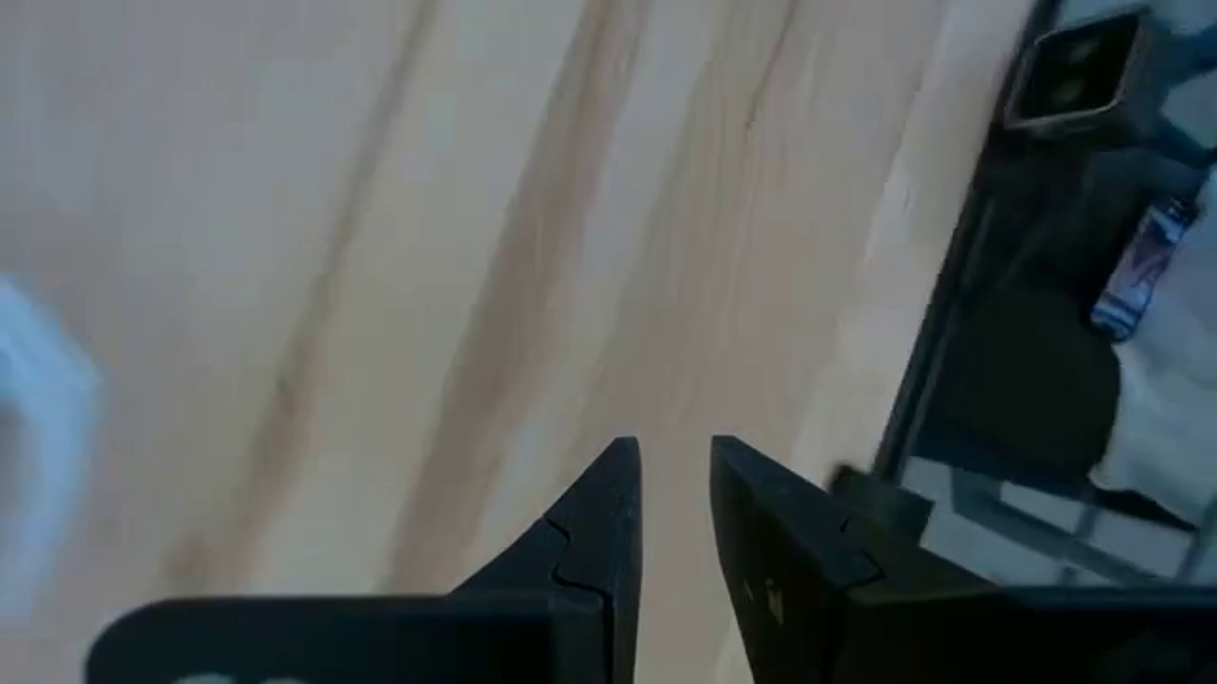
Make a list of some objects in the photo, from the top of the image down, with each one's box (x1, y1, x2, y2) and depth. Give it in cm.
1. small printed can: [1090, 198, 1194, 342]; 59.1 cm
2. white plastic object: [0, 277, 99, 621]; 15.8 cm

